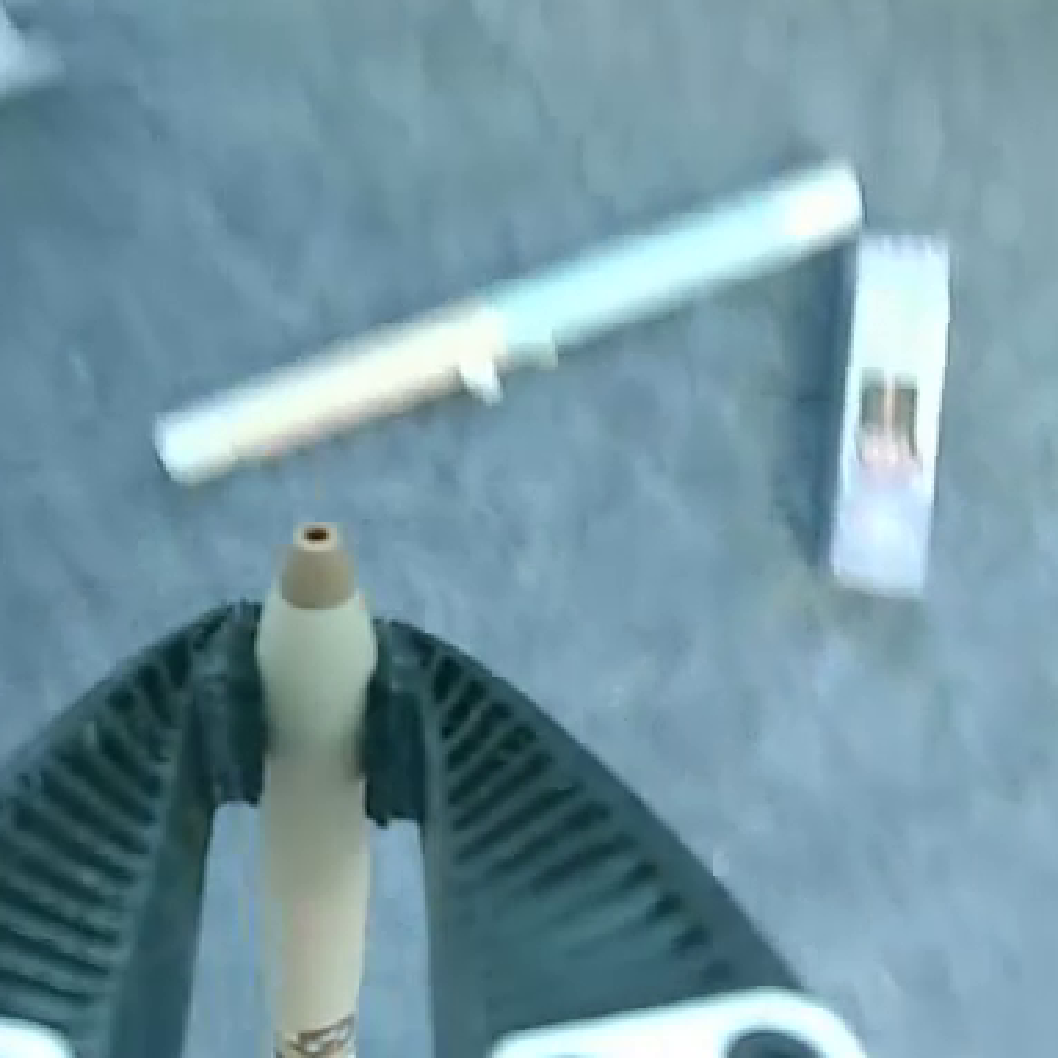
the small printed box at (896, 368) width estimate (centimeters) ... 1.6
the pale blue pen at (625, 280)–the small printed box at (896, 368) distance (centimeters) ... 5.1
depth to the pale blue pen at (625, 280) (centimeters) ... 23.7
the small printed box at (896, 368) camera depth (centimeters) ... 22.2
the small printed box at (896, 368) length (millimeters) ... 64
